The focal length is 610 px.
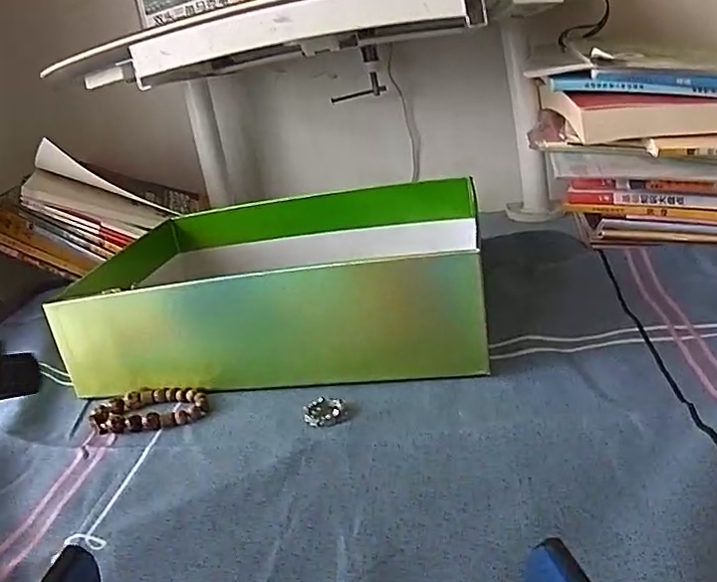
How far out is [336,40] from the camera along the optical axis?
0.450m

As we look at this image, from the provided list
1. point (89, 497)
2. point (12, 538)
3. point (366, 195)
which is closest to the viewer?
point (12, 538)

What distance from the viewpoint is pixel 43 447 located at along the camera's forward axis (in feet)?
1.099

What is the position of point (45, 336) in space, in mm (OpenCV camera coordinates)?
(-293, 36, 522)

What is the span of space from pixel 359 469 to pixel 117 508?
0.122 metres

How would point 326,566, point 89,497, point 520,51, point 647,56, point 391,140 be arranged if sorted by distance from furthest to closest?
1. point 391,140
2. point 520,51
3. point 647,56
4. point 89,497
5. point 326,566

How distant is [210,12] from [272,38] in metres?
0.056

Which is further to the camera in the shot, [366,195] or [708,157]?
[366,195]

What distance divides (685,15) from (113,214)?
0.681 meters

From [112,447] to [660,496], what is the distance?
28.9cm

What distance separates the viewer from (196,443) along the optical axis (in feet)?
1.041

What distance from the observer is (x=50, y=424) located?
1.194ft

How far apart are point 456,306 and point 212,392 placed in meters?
0.160

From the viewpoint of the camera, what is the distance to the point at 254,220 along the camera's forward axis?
538mm

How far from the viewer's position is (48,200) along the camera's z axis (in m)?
0.567

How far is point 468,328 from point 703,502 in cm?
15.7

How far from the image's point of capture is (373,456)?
284mm

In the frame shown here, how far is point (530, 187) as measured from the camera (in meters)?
0.637

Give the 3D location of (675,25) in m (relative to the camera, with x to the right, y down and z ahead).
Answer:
(0.369, -0.323, 0.601)

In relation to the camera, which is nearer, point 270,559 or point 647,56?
point 270,559

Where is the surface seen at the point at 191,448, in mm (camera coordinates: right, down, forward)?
(-90, 83, 313)

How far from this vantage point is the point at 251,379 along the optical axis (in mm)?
361

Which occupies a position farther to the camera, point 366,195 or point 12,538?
point 366,195
